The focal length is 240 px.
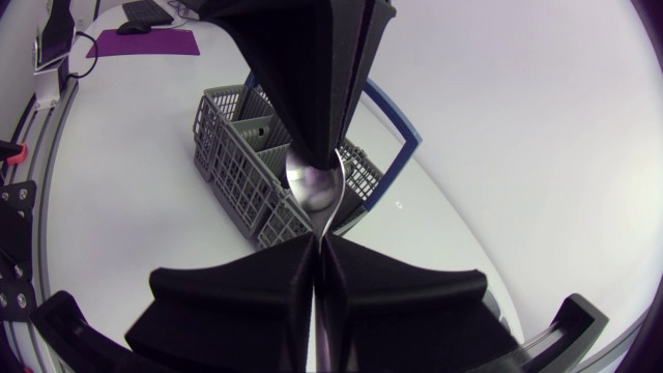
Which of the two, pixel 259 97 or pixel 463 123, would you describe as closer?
pixel 259 97

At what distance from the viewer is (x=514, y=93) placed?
1.530 ft

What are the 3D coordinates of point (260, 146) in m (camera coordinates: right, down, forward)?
(-0.081, -0.037, 0.303)

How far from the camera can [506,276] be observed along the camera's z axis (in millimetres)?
523

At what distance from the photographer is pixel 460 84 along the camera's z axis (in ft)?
1.923

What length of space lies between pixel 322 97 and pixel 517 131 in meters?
0.686

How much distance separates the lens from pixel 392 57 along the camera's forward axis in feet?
2.416

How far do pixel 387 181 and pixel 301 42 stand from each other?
0.534 ft

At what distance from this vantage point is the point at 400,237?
1.386ft

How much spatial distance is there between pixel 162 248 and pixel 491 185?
0.763m

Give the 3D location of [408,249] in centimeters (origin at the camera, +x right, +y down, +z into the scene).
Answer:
(16.4, 14.2, 41.1)

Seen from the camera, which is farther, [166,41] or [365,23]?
[166,41]

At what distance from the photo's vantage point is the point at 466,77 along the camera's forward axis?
0.566 m

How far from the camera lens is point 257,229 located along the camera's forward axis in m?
0.264

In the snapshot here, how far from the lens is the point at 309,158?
0.335 feet

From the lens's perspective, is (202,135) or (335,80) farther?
(202,135)

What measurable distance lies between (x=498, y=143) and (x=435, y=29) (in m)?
0.414
